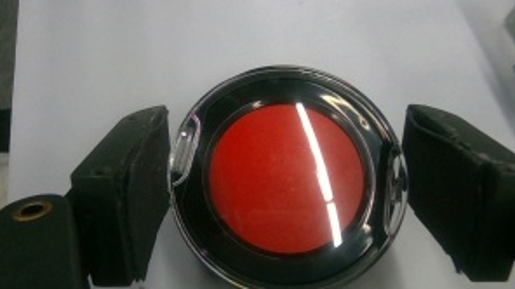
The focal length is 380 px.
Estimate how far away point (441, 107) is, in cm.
13.4
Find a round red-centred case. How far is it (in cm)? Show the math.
Pixel: (287, 181)
Opposite edges: (171, 181), (406, 181)
Size in the image = 406 - 171 = 235 px
True size: about 5.6 cm
Depth = focal length * true size / size in the image = 380 * 5.6 / 235 = 9.1 cm
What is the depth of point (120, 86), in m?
0.132
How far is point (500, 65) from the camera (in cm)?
14.3
